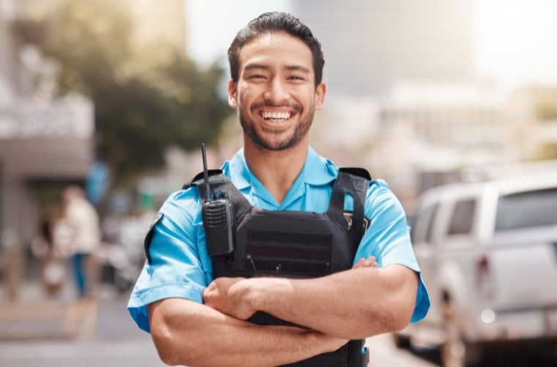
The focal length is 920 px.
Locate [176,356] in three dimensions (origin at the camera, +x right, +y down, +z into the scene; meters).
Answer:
(-0.28, 0.48, 2.57)

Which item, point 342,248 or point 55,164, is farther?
point 55,164

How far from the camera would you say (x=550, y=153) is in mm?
71625

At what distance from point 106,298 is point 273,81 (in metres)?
16.4

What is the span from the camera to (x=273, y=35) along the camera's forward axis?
2.72m

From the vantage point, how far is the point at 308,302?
8.32 feet

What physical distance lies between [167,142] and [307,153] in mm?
32376

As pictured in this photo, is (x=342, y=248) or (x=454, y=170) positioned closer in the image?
(x=342, y=248)

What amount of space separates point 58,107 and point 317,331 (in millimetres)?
20311

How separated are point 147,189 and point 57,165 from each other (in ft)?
96.9

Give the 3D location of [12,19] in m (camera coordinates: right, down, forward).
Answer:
(-8.35, -5.13, 28.98)

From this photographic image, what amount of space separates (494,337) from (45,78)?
97.2ft

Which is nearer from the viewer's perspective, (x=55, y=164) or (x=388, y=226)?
(x=388, y=226)

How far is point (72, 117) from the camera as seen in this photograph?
22188mm

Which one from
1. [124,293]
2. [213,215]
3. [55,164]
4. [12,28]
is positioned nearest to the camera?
[213,215]

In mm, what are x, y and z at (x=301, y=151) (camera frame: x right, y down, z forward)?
(70, -97, 2820)

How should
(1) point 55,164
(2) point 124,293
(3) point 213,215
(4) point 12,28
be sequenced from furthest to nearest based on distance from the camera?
(1) point 55,164, (4) point 12,28, (2) point 124,293, (3) point 213,215

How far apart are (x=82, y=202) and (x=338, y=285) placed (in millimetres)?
14415

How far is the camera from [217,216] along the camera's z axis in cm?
258

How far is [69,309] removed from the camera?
14.9 m

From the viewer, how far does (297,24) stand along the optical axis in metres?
2.72

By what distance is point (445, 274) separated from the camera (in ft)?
30.1

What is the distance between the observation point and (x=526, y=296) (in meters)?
8.02
